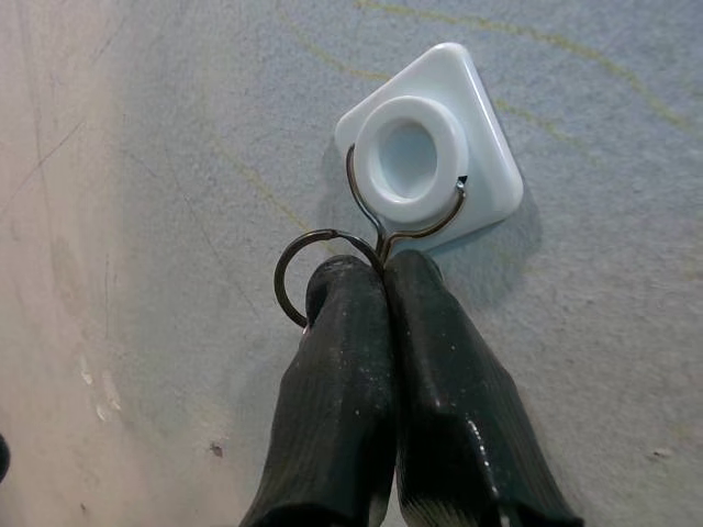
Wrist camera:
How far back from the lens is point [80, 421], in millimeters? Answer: 297 mm
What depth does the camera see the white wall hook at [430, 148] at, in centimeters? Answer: 10.1 cm
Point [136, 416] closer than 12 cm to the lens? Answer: No
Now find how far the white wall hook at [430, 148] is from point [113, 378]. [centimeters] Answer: 22.0 cm
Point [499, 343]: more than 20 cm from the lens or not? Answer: No
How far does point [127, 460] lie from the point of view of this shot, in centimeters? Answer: 24.8 cm
